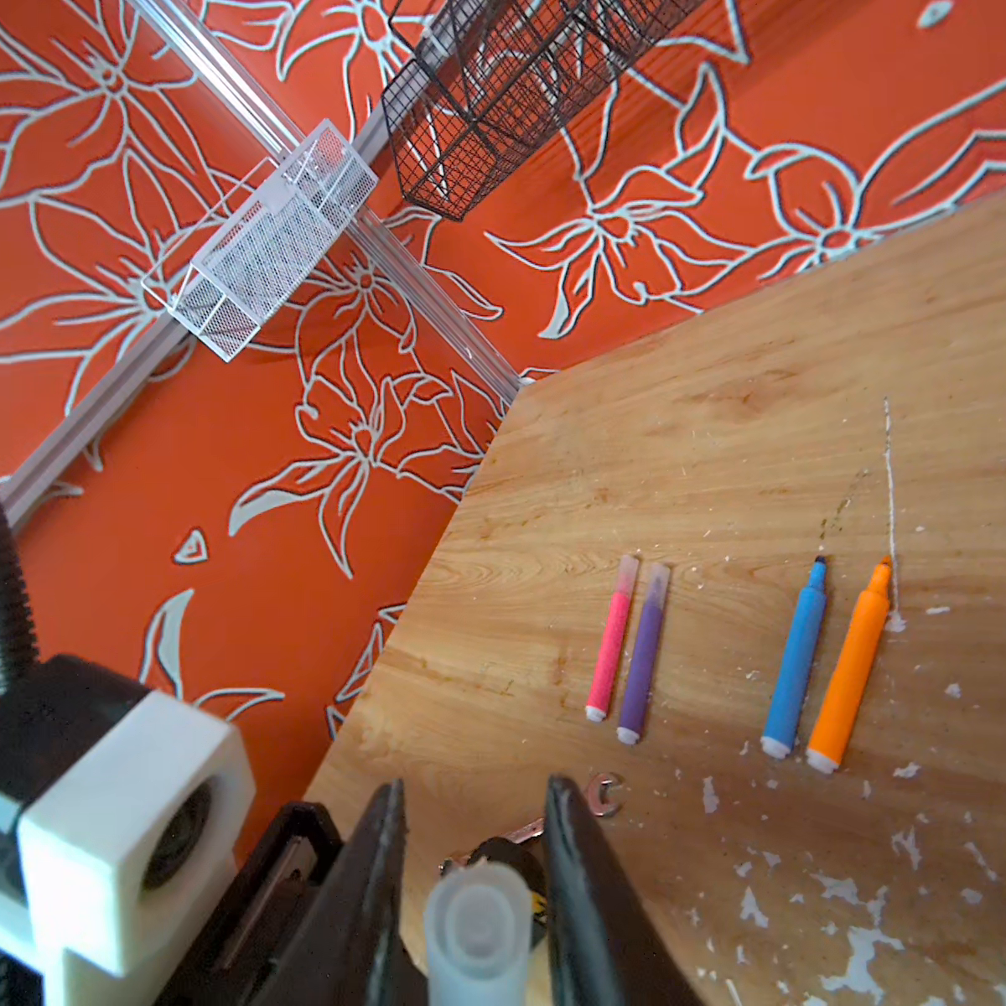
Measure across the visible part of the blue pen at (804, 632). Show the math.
True size ≈ 12.1 cm
Edges: (774, 757), (823, 558)
Size in pixels = √((823 − 774)² + (757 − 558)²) = 205 px
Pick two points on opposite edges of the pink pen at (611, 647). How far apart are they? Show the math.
True size ≈ 13.7 cm
Edges: (594, 721), (633, 556)
Size in pixels = √((633 − 594)² + (721 − 556)²) = 170 px
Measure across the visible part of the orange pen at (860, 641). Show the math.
True size ≈ 12.3 cm
Edges: (819, 771), (887, 557)
Size in pixels = √((887 − 819)² + (771 − 557)²) = 225 px
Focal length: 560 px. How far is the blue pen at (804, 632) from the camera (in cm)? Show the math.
Distance from the camera = focal length × true size / size in pixels = 560 × 12.1 / 205 = 33.1 cm
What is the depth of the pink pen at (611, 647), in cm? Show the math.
Distance from the camera = focal length × true size / size in pixels = 560 × 13.7 / 170 = 45.1 cm
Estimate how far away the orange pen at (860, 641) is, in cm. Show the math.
Distance from the camera = focal length × true size / size in pixels = 560 × 12.3 / 225 = 30.6 cm
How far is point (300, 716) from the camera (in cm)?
71.6
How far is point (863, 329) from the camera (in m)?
0.46
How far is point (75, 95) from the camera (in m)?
0.65
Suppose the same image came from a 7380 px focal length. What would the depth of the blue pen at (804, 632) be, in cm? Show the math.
Distance from the camera = focal length × true size / size in pixels = 7380 × 12.1 / 205 = 435.6 cm
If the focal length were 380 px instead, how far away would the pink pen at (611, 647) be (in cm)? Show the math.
Distance from the camera = focal length × true size / size in pixels = 380 × 13.7 / 170 = 30.6 cm
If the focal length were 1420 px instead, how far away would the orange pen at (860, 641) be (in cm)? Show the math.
Distance from the camera = focal length × true size / size in pixels = 1420 × 12.3 / 225 = 77.6 cm
